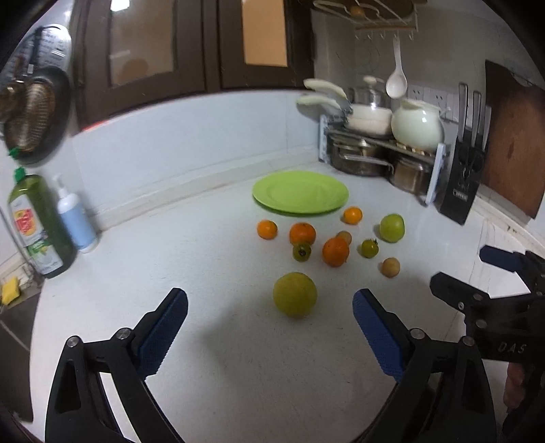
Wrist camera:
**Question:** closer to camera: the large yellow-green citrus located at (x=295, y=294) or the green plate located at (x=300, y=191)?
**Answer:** large yellow-green citrus

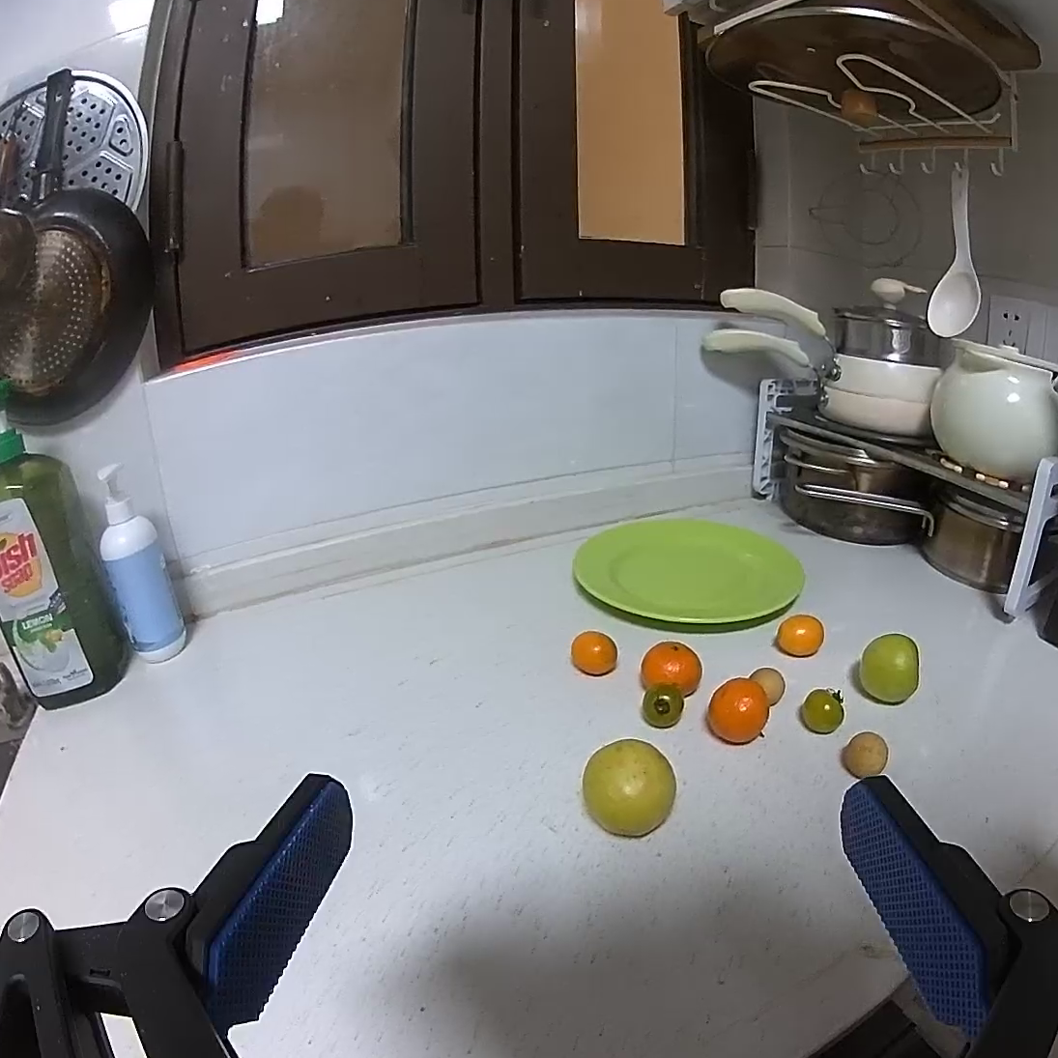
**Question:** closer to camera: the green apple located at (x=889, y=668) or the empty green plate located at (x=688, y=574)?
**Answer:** green apple

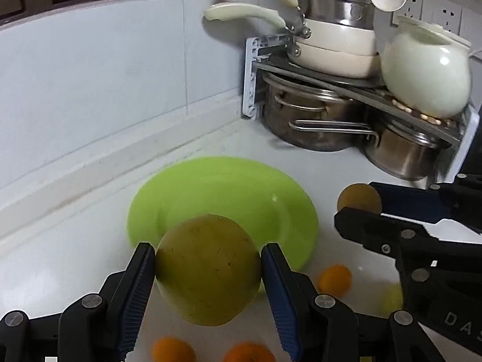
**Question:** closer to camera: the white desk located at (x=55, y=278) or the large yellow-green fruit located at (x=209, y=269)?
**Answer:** large yellow-green fruit

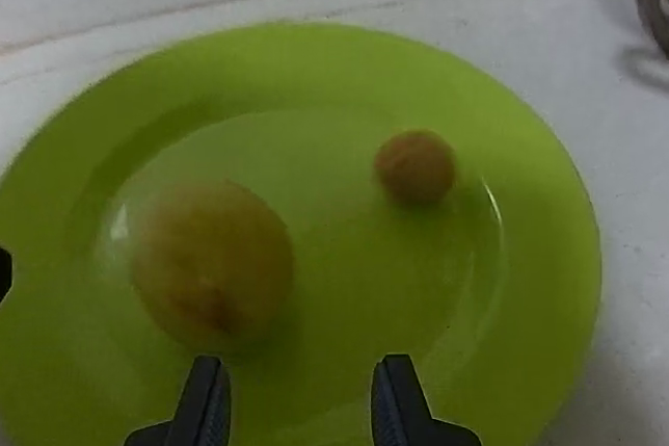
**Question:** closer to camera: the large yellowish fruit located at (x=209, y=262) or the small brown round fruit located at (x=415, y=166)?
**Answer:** large yellowish fruit

